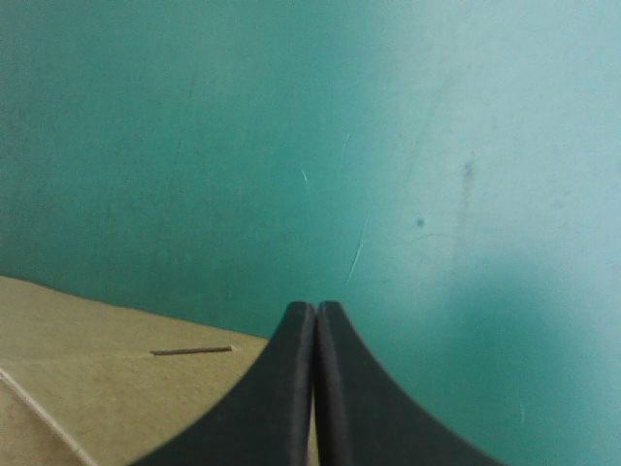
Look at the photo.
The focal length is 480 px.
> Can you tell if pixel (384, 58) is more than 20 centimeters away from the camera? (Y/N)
Y.
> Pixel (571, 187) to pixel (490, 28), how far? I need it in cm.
9.8 centimeters.
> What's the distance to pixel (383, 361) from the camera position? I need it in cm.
26.5 centimeters.
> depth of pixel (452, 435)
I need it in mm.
68 millimeters.
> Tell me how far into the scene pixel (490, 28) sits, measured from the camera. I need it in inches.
10.5 inches.
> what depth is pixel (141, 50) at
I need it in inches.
14.7 inches.
